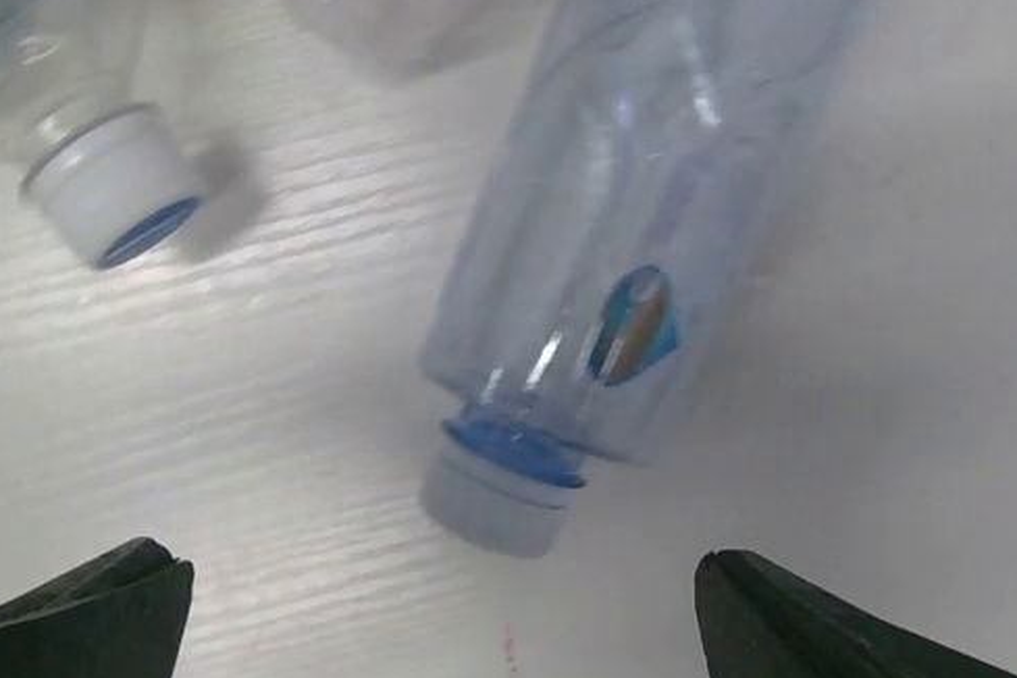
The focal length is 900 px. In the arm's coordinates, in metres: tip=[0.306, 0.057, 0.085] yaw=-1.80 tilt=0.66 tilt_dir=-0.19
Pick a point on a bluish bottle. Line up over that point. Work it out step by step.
Bluish bottle: at (639, 229)
Spot straight below the gripper: (445, 501)
Error right in the picture ≈ 0.035 m
Error up in the picture ≈ 0.055 m
Picture right, in the arm's axes = (cos(yaw), sin(yaw)) = (cos(-1.80), sin(-1.80)) = (-0.227, -0.974)
Picture up, in the arm's axes = (-sin(yaw), cos(yaw)) = (0.974, -0.227)
Move = error right · picture right + error up · picture up = 0.035 · (-0.227, -0.974) + 0.055 · (0.974, -0.227) = (0.046, -0.047) m
New position = tip + move = (0.306, 0.057) + (0.046, -0.047) = (0.352, 0.010) m
Length of the move = √(0.046² + (-0.047)²) = 0.066 m
Lined up before moving (within 0.02 m)? 0.066 ≥ 0.02, so no
